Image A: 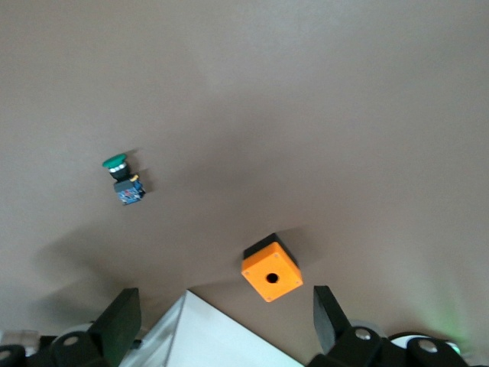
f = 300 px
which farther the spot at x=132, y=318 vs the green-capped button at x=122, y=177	The green-capped button at x=122, y=177
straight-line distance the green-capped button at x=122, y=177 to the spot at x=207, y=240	0.18 m
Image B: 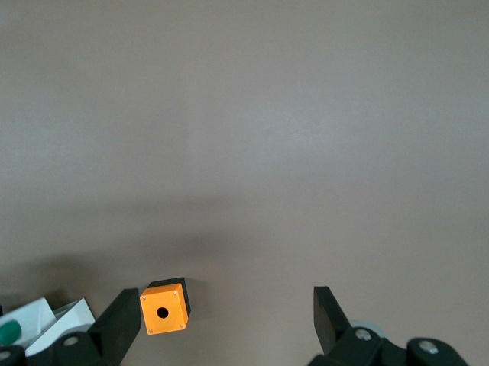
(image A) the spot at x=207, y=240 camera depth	0.54 m
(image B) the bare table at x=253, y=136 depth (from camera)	0.58 m
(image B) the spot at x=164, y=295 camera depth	0.55 m
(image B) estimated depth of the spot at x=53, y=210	0.59 m
